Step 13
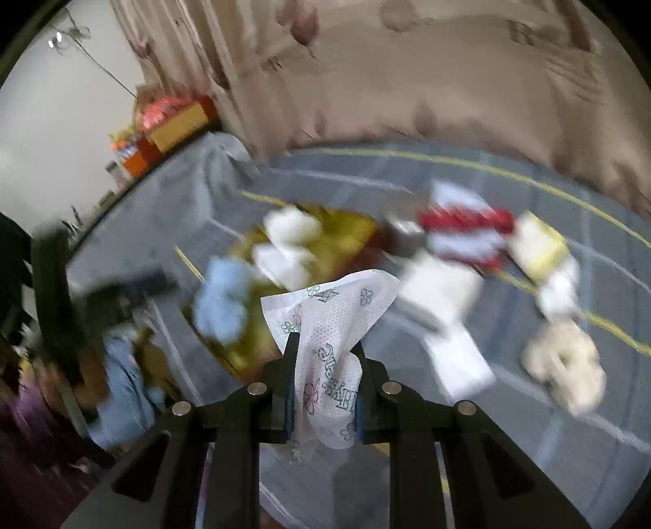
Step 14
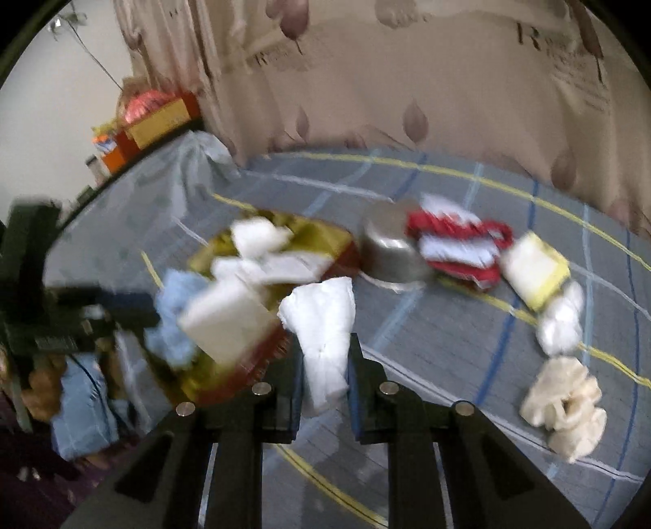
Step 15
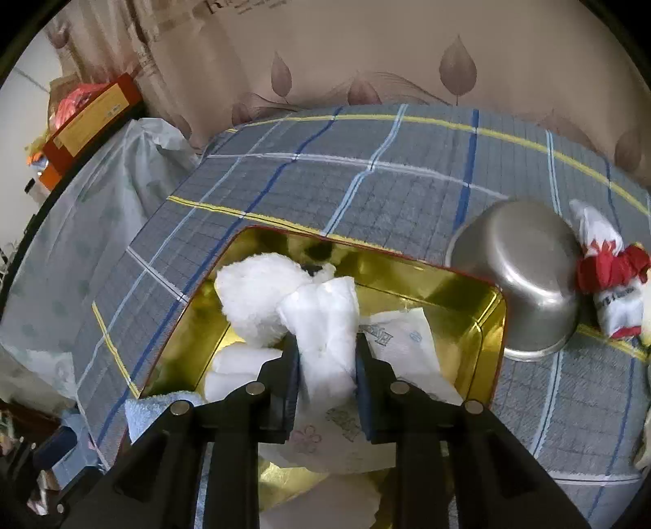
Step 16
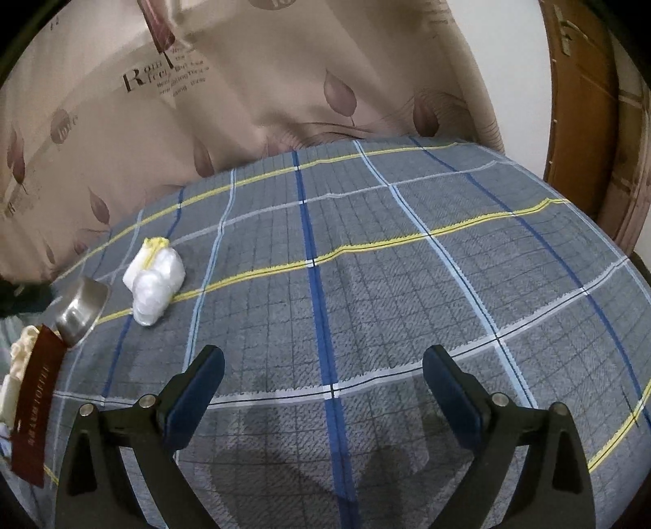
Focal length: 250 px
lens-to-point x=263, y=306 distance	0.182 m.
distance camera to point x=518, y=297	0.134 m.
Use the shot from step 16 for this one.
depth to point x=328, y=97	0.338 m.
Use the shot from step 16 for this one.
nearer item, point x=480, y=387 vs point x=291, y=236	Point x=480, y=387.
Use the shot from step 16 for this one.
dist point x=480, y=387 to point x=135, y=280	0.273 m.
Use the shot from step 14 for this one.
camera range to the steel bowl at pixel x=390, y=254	0.246 m.
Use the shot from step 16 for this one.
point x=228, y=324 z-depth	0.176 m.
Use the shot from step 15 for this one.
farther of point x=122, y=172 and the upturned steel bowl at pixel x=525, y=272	Point x=122, y=172.
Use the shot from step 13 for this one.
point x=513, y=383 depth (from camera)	0.163 m.
